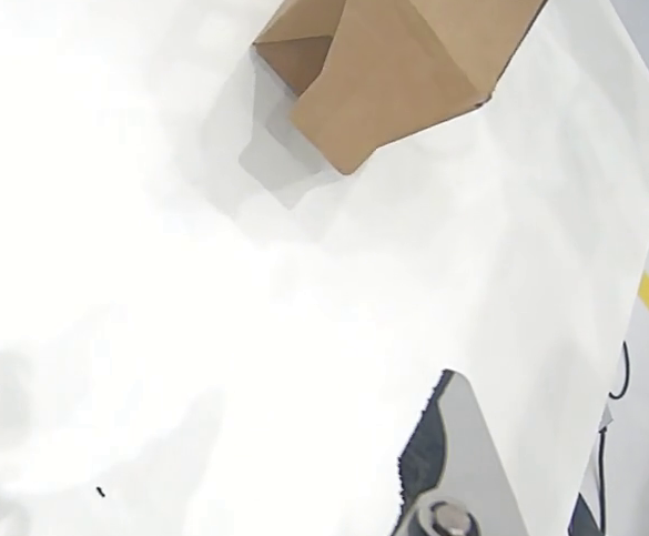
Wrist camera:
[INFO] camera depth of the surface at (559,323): 16.7in
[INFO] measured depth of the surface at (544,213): 17.2in
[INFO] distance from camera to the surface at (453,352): 13.3in
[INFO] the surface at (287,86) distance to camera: 11.5in
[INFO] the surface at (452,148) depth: 14.8in
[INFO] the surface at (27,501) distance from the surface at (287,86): 9.2in
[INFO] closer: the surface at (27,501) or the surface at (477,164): the surface at (27,501)
